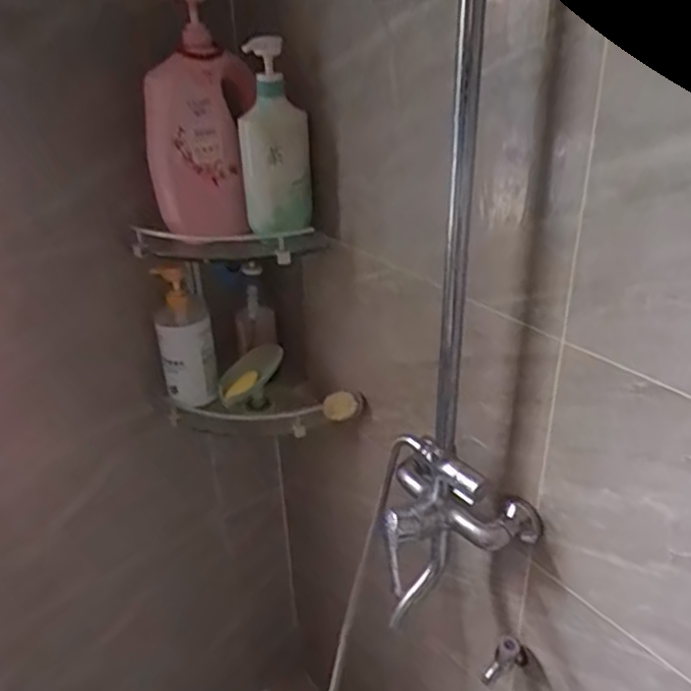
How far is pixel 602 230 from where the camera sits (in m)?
0.565

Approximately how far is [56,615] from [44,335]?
45.6cm

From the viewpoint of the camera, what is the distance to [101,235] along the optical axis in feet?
3.389

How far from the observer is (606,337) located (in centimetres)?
59.3

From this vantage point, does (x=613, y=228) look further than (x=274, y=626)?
No

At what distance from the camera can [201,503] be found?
44.40 inches

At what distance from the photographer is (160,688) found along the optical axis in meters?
1.271

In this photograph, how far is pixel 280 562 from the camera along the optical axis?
4.379ft

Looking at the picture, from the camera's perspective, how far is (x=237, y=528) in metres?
1.216

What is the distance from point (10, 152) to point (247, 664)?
1.135 m

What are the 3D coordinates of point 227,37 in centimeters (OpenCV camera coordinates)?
(-15.1, -39.4, 83.8)

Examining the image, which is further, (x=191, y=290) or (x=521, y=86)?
(x=191, y=290)

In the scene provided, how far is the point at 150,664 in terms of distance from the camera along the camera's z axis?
48.47 inches

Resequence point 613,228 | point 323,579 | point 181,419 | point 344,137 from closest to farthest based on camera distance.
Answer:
point 613,228 < point 344,137 < point 181,419 < point 323,579

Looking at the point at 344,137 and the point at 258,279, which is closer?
the point at 344,137

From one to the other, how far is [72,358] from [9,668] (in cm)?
51.6

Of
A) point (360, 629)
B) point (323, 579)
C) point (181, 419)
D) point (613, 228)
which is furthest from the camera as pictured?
point (323, 579)

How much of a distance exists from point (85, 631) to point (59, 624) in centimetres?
5.3

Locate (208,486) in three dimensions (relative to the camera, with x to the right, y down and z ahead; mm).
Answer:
(-232, 238, 1111)

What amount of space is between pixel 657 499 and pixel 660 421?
0.249ft

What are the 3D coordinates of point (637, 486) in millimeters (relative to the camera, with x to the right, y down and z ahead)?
(276, 133, 619)

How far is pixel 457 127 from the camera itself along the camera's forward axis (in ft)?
1.906

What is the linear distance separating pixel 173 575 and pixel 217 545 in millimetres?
92
